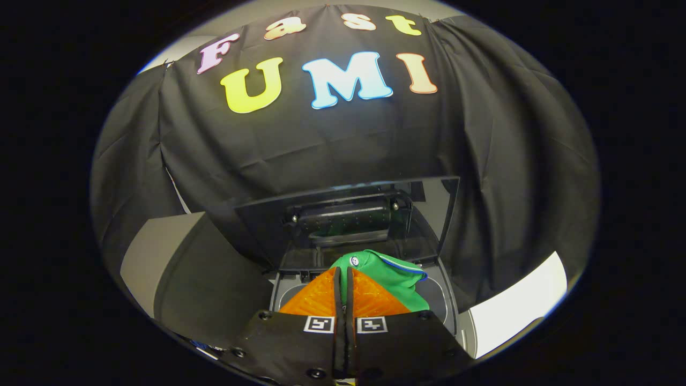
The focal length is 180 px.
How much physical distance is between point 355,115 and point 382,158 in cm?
26.1

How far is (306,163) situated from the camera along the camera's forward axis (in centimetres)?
76.7

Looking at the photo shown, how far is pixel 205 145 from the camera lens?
0.613 meters

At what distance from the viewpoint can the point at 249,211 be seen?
26.7 centimetres

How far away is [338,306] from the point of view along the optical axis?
0.082 meters

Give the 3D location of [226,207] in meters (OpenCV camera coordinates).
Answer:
(-0.636, 0.044, 0.774)

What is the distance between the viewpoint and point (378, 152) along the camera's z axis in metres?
0.775

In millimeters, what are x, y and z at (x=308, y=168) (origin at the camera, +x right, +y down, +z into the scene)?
(-174, -170, 776)

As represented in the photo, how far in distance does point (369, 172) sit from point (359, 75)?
1.772 ft

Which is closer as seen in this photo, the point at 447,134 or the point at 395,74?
the point at 395,74

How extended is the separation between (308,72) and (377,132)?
46.0 centimetres

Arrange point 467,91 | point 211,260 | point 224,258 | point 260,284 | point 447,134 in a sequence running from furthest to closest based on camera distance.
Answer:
point 447,134
point 467,91
point 260,284
point 224,258
point 211,260

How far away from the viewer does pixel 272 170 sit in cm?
75.8

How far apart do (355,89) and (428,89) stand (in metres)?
0.364

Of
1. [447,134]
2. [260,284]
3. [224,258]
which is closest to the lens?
[224,258]

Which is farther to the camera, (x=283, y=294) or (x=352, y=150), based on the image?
(x=352, y=150)

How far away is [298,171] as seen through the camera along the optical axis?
77.9 cm

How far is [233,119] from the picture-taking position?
610 mm

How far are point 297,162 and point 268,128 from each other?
23.2cm

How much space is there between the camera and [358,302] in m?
0.087

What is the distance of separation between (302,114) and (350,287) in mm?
774

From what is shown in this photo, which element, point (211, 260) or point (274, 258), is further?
point (274, 258)

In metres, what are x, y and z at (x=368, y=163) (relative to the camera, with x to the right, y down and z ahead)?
(0.103, -0.196, 0.797)
